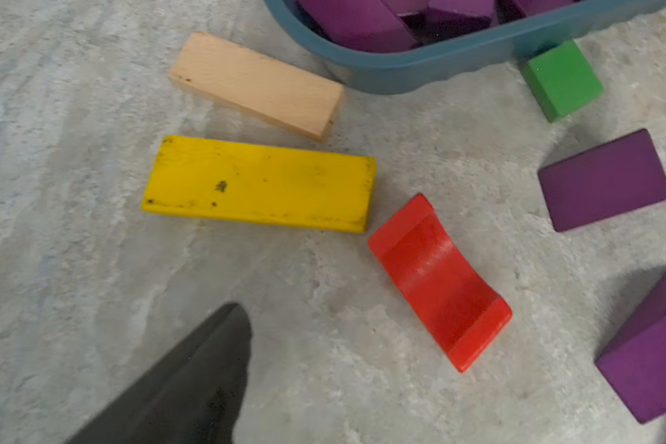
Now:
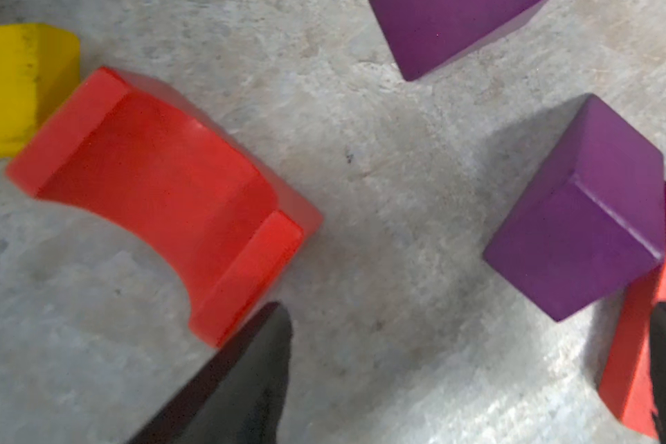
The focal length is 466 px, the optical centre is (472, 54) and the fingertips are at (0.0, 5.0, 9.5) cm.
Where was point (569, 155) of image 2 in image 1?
[661, 305]
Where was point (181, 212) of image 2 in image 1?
[433, 290]
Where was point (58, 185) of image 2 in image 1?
[386, 256]
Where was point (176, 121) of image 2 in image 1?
[439, 231]
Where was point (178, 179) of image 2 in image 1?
[435, 269]
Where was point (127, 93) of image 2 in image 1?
[430, 211]
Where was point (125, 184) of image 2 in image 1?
[409, 264]
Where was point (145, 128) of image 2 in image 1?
[426, 234]
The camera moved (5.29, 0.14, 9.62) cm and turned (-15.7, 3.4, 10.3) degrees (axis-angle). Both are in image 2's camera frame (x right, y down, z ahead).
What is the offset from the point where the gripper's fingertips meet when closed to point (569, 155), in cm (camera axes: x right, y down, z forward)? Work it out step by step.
Match in image 1: (661, 305)
Lens distortion: small
With the camera's turn undone = (661, 305) rotated by (15.7, -3.4, -10.3) degrees = (641, 125)
Disparity in x = 641 - 569 = 72 px
Pixels from centre = 641 - 472 = 169 px
Depth = (focal length * move right - pixels from centre * move ahead) / disparity = (466 * 5.29 - 169 * 9.62) / 72 = (2465.14 - 1625.78) / 72 = 839.36 / 72 = 11.7 cm
Right of the camera = (x - centre x) * depth / focal length = (569 - 472) * 11.7 / 466 = 2.4 cm
Down from the camera = (y - centre y) * depth / focal length = (155 - 54) * 11.7 / 466 = 2.5 cm
Offset = (right, down, depth) - fingertips = (2.4, 2.5, 11.7) - (0.0, 5.0, 9.5) = (2.4, -2.5, 2.2) cm
Would closing now pinch that exact spot? no
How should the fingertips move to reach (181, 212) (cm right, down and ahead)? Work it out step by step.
Match in image 1: (433, 290)
Lens distortion: small
With the camera's turn undone = (433, 290) rotated by (15.7, -3.4, -10.3) degrees = (438, 152)
Disparity in x = 438 - 181 = 257 px
Pixels from centre = 438 - 472 = -34 px
Depth = (focal length * move right - pixels from centre * move ahead) / disparity = (466 * 5.29 - (-34) * 9.62) / 257 = (2465.14 - (-327.08)) / 257 = 2792.22 / 257 = 10.9 cm
Right of the camera: about -6.8 cm
Down from the camera: about 3.5 cm
Offset = (right, down, depth) - fingertips = (-6.8, 3.5, 10.9) - (0.0, 5.0, 9.5) = (-6.8, -1.5, 1.4) cm
Would closing now pinch that exact spot? no
